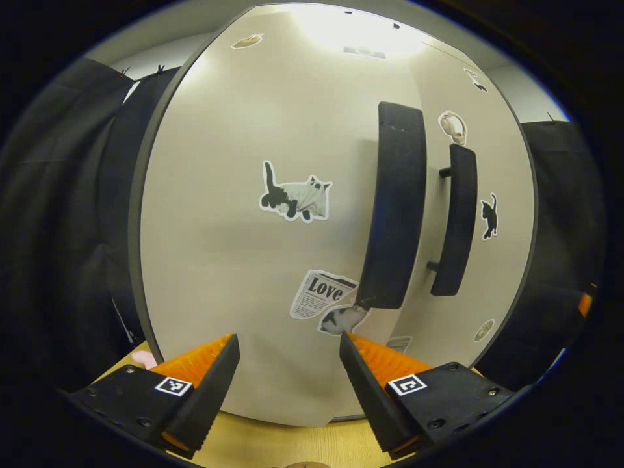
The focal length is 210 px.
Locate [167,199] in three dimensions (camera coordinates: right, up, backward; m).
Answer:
(-0.121, 0.034, -0.143)

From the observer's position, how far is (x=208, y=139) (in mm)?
137

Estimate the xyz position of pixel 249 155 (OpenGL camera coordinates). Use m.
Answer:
(-0.045, 0.067, -0.140)

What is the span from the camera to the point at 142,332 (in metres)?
0.619

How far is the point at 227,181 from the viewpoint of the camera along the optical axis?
0.142 metres

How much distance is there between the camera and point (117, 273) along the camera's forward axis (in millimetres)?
547

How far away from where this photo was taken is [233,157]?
140 millimetres

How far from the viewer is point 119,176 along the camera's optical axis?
0.525 metres

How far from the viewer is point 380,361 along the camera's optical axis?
9.7cm

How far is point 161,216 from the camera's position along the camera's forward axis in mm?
145

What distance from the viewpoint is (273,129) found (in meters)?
0.137
